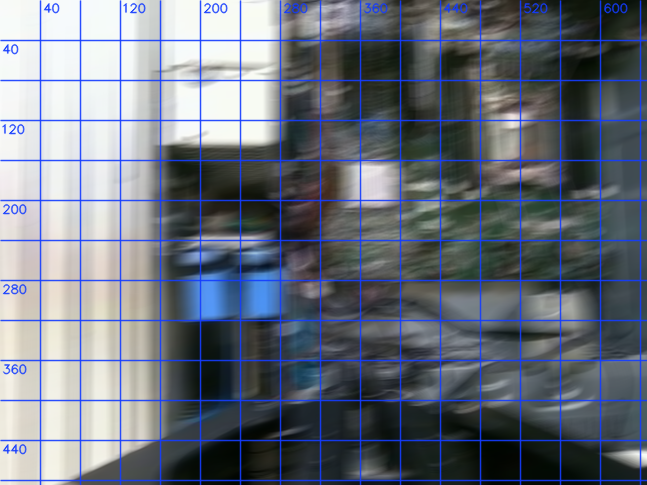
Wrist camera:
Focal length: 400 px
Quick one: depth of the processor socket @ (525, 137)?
Approx. 400 millimeters.
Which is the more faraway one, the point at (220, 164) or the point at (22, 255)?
The point at (22, 255).
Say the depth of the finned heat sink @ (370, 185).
Approx. 374 millimeters.
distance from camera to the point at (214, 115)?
Approx. 223 millimeters.
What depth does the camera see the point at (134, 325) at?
Approx. 362 millimeters.
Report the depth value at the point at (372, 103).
Approx. 383 millimeters.
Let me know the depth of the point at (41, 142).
Approx. 363 millimeters.
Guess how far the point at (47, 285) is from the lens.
Approx. 355 millimeters.
